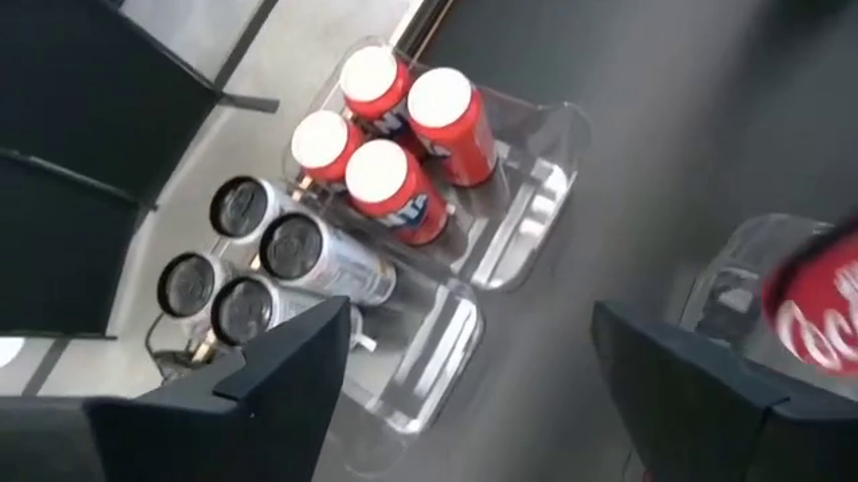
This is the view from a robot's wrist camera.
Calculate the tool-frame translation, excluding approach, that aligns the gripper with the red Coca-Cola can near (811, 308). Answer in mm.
187 to the right, then 52 down
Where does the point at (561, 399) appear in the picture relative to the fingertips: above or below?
below
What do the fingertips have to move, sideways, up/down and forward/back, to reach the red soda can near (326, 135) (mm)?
105 to the left, then 16 up, then 292 forward
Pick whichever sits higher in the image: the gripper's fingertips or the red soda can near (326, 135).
the red soda can near (326, 135)
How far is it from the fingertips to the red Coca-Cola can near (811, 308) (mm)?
221
